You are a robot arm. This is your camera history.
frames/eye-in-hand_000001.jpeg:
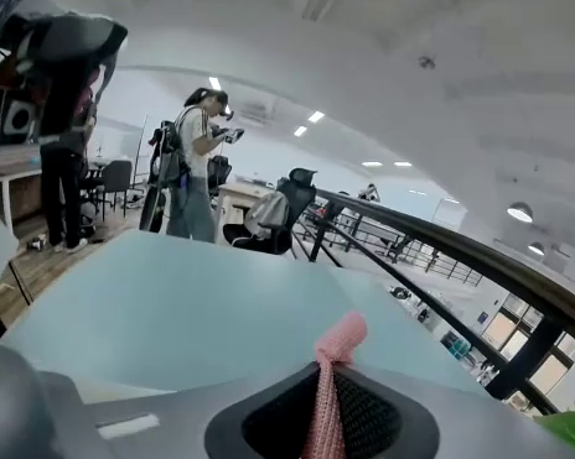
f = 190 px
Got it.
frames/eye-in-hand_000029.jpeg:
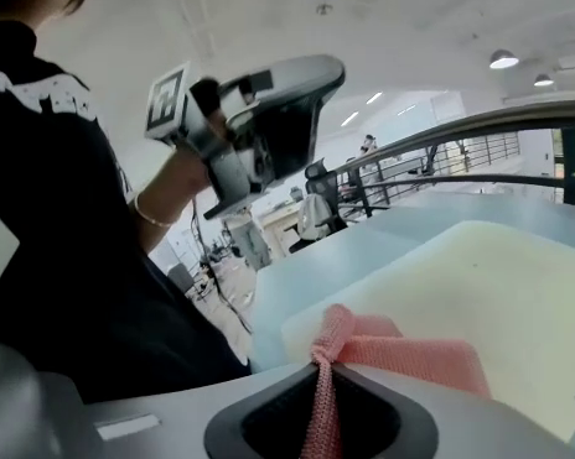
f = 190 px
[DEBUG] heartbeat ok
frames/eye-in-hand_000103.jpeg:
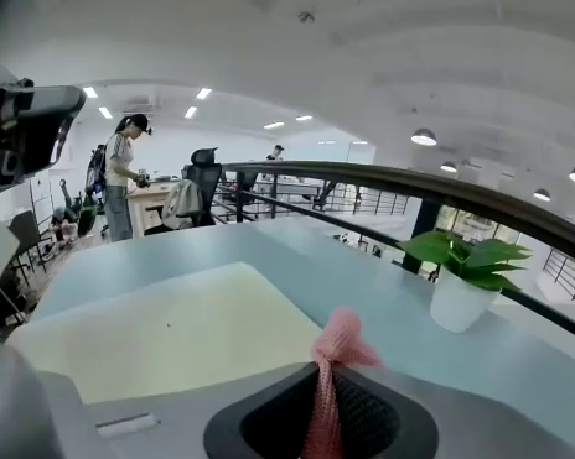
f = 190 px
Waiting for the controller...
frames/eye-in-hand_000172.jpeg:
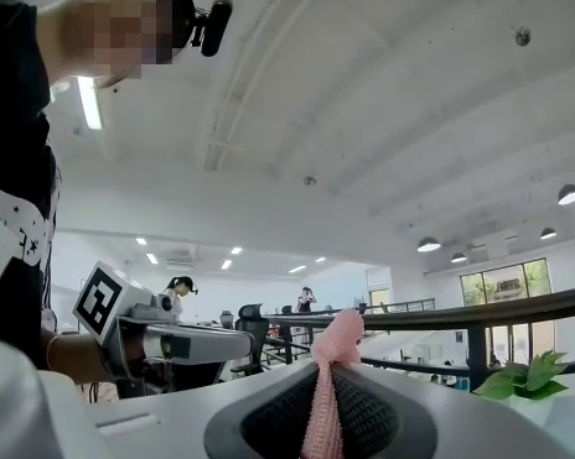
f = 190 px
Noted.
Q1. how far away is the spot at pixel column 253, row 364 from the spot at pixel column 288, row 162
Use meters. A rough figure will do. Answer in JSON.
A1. {"estimate_m": 3.2}

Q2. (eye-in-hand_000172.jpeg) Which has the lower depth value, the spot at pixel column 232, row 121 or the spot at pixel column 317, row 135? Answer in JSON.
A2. {"estimate": "spot at pixel column 232, row 121"}

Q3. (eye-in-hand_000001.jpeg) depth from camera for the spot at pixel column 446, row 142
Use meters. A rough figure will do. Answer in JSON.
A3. {"estimate_m": 2.9}

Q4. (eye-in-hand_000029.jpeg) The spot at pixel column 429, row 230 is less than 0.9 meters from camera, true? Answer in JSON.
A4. {"estimate": true}

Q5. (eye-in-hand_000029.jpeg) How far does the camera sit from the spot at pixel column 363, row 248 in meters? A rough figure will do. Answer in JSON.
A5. {"estimate_m": 0.4}

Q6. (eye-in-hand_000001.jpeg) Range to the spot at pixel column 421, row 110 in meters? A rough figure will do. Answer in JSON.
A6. {"estimate_m": 2.6}

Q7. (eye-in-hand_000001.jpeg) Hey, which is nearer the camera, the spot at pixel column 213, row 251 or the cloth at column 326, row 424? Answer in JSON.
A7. {"estimate": "cloth at column 326, row 424"}

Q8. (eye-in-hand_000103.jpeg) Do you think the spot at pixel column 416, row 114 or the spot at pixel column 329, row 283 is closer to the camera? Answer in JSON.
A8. {"estimate": "spot at pixel column 329, row 283"}

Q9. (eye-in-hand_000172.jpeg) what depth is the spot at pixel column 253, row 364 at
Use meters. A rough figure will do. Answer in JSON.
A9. {"estimate_m": 1.3}

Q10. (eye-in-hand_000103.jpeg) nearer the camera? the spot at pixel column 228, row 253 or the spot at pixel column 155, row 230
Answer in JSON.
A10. {"estimate": "spot at pixel column 228, row 253"}

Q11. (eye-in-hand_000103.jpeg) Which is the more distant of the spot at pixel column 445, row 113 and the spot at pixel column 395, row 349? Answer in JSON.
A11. {"estimate": "spot at pixel column 445, row 113"}

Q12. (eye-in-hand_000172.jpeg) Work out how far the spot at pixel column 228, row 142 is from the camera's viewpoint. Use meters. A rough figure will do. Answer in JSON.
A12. {"estimate_m": 2.7}

